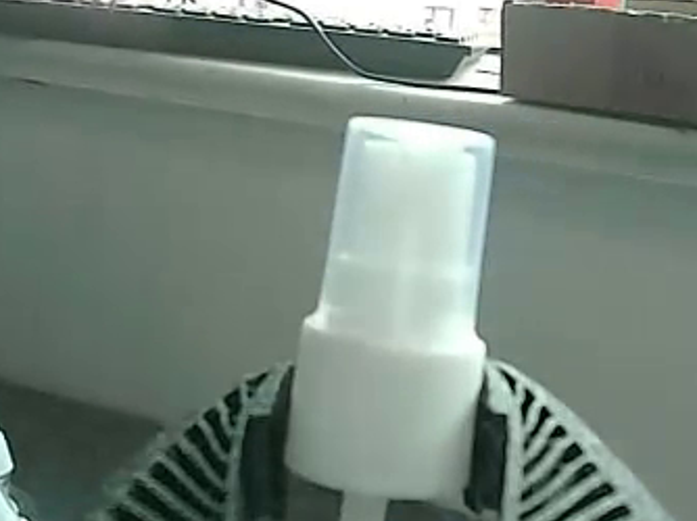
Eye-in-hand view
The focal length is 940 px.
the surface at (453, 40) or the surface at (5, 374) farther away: The surface at (5, 374)
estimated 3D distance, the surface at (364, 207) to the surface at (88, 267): 23 inches
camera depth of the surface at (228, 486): 4 inches
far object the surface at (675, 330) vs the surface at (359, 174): The surface at (675, 330)
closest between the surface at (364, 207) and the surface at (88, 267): The surface at (364, 207)
